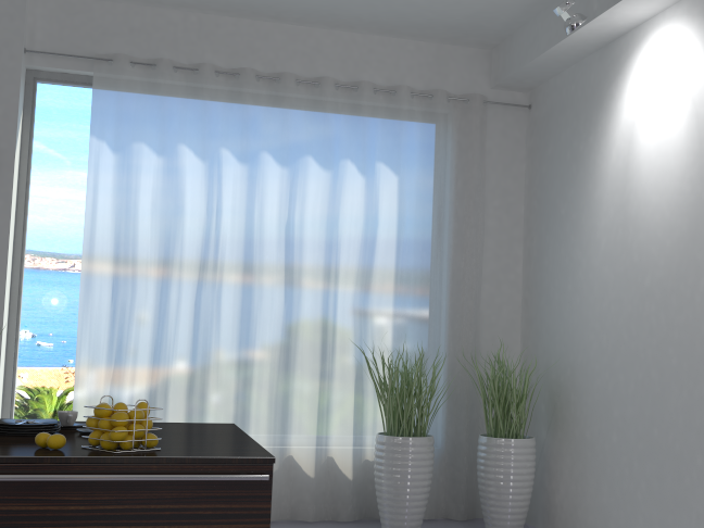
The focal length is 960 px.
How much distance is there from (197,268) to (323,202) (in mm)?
990

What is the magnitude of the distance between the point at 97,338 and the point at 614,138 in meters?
3.57

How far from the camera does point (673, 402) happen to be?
5.10m

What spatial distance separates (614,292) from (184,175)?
2.98 metres

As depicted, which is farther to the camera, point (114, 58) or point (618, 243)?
point (114, 58)

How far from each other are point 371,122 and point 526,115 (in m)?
1.26

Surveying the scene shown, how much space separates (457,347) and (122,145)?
8.97 feet

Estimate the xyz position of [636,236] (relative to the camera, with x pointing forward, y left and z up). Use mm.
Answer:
(5586, -1669, 163)

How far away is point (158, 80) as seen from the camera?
6610 mm

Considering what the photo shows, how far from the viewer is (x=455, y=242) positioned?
7066mm

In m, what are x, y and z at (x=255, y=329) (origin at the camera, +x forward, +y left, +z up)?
(6.69, 0.66, -0.45)

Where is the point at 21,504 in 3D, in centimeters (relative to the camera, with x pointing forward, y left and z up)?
(304, 102, -75)

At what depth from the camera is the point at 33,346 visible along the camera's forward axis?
21.4 ft

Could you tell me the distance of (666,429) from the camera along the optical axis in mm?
5147

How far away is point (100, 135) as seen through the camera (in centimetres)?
654

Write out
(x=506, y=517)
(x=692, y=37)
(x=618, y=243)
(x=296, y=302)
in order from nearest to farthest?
(x=692, y=37), (x=618, y=243), (x=506, y=517), (x=296, y=302)

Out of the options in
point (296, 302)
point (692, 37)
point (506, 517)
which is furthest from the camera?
point (296, 302)

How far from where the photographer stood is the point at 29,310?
21.5 feet

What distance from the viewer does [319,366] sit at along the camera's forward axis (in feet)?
22.0

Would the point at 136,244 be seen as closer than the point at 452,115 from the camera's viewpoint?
Yes

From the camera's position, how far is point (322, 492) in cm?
670

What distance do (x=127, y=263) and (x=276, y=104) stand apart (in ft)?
4.93
